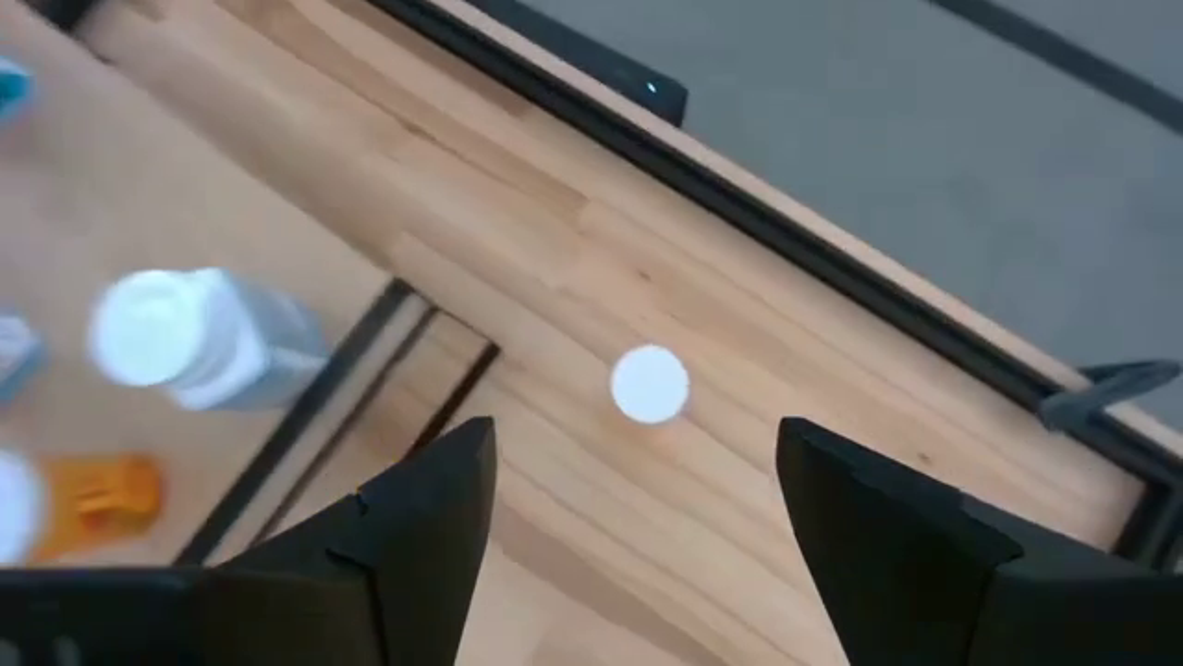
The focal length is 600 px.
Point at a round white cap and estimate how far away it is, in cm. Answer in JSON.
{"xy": [651, 378], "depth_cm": 35.1}
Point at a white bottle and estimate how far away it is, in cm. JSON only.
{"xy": [198, 333], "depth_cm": 19.7}
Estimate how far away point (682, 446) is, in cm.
40.7
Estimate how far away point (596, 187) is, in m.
0.439
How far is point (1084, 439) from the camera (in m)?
0.384
